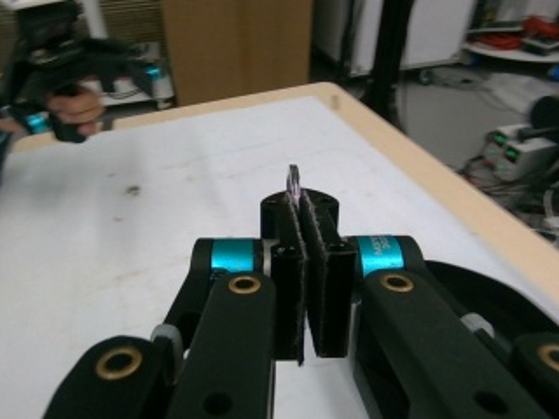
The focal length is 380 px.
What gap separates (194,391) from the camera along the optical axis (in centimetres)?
4.7

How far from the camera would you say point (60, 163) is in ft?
1.726

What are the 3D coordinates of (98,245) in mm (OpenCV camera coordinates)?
(-196, 39, 400)

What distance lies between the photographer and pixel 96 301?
344mm

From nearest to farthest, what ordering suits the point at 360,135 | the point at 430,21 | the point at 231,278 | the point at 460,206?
the point at 231,278 < the point at 460,206 < the point at 360,135 < the point at 430,21

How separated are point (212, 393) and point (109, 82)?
0.386m

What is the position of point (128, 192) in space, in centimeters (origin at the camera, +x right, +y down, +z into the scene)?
(-19.2, -2.1, 47.0)

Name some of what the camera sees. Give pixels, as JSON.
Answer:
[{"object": "ring", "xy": [292, 182]}]

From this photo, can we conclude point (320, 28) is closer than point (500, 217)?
No

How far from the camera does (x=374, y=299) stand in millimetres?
68

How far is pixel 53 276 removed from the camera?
36.5 centimetres

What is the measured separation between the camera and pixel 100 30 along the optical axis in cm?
208.8

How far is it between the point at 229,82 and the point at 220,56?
150 millimetres

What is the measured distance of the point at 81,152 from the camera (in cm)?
54.8

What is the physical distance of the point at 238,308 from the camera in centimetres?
6.5

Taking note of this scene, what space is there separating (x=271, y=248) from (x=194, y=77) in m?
2.105

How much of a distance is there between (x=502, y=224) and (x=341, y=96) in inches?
15.46

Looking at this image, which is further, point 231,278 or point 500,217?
point 500,217
